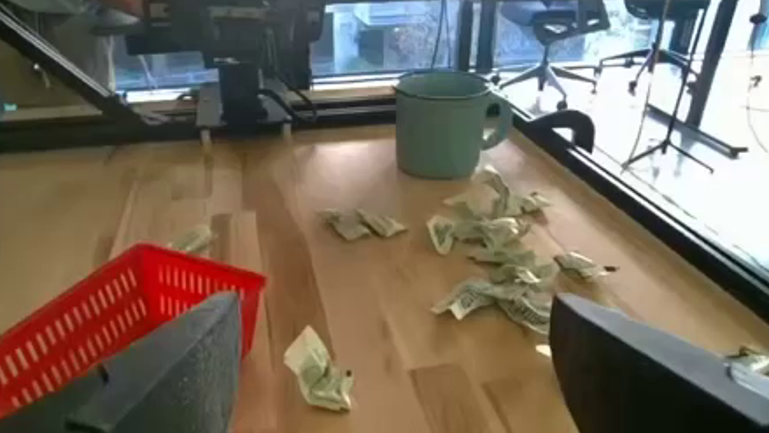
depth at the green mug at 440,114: 24 inches
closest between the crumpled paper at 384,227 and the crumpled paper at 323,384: the crumpled paper at 323,384
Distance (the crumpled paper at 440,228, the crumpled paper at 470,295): 4 inches
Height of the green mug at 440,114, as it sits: 3 inches
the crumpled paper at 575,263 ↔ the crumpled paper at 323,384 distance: 9 inches
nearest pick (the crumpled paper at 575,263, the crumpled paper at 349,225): the crumpled paper at 575,263
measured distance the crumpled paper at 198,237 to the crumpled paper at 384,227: 7 inches
